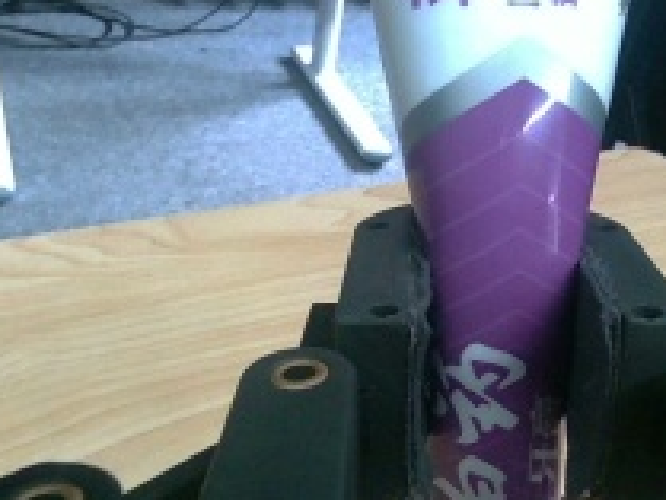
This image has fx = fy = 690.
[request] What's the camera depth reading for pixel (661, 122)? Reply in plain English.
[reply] Pixel (661, 122) sits 145.0 cm from the camera.
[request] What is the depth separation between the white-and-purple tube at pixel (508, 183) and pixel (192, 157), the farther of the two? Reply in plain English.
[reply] The additional distance from the camera to pixel (192, 157), beyond the white-and-purple tube at pixel (508, 183), is 139.4 cm.
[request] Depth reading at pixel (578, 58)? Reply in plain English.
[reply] From the viewpoint of this photo, pixel (578, 58) is 8.0 cm away.
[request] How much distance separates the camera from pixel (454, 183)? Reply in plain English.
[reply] The estimated depth of pixel (454, 183) from the camera is 8.5 cm.
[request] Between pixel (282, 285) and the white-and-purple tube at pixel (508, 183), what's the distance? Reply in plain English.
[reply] The distance separating pixel (282, 285) and the white-and-purple tube at pixel (508, 183) is roughly 25.6 cm.
